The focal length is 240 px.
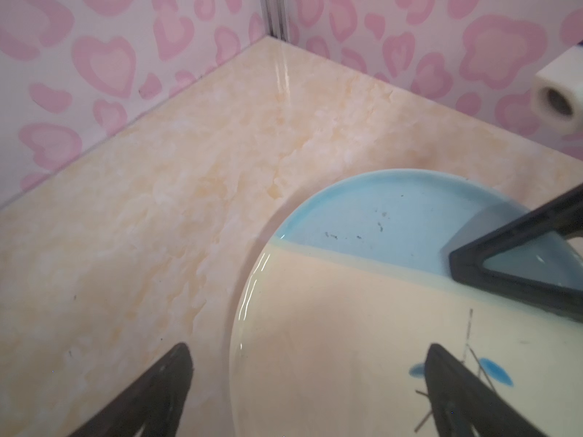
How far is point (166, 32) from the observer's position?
14.59 inches

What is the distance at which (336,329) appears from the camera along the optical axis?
187mm

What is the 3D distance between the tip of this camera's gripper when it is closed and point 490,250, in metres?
0.106

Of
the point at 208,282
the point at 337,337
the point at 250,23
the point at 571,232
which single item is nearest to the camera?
the point at 571,232

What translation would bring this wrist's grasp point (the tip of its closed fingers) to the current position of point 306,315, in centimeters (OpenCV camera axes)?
(0.8, 2.1, 9.9)

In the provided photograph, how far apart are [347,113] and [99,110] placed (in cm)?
34.7

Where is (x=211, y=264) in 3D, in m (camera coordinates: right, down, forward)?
(-0.077, 0.041, 0.242)

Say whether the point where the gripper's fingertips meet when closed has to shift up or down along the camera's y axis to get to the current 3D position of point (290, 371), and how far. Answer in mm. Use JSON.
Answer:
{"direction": "down", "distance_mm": 52}

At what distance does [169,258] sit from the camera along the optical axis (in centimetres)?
24.9

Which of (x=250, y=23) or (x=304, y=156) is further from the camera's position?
(x=250, y=23)

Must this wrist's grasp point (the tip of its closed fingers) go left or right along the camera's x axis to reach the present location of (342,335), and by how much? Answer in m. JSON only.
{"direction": "right", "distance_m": 0.035}

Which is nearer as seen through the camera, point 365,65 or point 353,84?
point 353,84

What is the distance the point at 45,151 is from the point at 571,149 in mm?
694

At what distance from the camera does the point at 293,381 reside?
173 millimetres

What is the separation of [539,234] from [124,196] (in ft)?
1.194

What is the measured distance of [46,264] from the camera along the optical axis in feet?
0.862

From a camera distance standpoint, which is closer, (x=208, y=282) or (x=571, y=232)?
(x=571, y=232)

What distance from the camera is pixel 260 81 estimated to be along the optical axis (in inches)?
15.25

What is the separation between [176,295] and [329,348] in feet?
0.473

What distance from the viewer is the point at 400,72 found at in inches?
15.57

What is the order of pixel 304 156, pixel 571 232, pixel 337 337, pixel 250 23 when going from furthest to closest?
pixel 250 23
pixel 304 156
pixel 337 337
pixel 571 232

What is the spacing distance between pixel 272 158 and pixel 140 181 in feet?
0.526

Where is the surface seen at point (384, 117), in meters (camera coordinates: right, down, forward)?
(0.125, -0.127, 0.320)

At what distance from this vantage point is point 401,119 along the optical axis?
31.4 cm

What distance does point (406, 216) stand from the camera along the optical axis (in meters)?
0.198

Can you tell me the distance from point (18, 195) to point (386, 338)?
46.6cm

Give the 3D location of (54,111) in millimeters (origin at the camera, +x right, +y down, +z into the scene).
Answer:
(-299, -127, 327)
